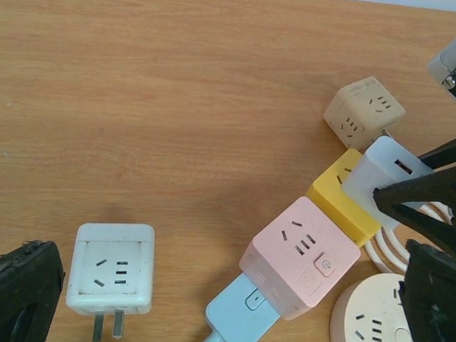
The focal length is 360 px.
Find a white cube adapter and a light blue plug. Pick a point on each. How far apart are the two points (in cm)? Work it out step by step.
White cube adapter: pixel (111, 268), depth ≈ 25.5 cm
Light blue plug: pixel (247, 316), depth ≈ 27.7 cm
Difference across the image ≈ 10.7 cm
Depth difference = 27.7 - 25.5 = 2.2 cm
Total distance = √(difference across the image² + depth difference²) = √(10.7² + 2.2²) = 10.9 cm
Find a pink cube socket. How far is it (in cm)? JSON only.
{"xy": [302, 254], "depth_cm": 25.2}
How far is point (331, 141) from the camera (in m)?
0.419
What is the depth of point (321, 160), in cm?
40.3
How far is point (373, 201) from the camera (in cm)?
26.2
